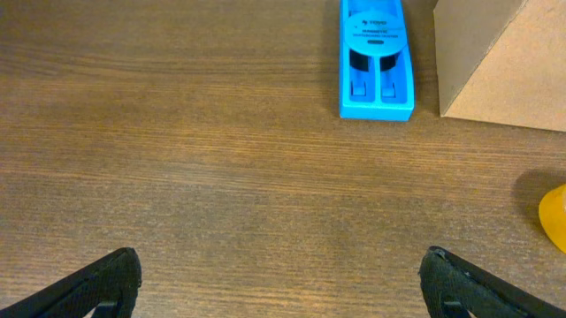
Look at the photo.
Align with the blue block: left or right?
right
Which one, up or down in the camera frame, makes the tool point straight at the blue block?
up
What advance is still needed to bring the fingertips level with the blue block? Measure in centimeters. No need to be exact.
approximately 17 centimeters
